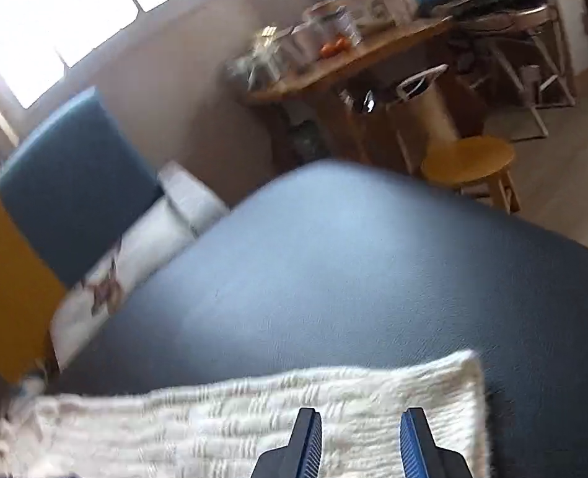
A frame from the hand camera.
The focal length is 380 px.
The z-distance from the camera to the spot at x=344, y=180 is 339 millimetres.
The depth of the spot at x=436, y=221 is 249 millimetres.
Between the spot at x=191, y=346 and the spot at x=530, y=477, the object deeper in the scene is the spot at x=191, y=346.
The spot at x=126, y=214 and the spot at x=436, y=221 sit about 855 millimetres from each other.
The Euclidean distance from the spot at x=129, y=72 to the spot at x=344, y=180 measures 1062 millimetres.
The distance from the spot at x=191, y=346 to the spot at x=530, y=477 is 232 millimetres.
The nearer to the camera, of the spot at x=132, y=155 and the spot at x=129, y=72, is the spot at x=132, y=155.
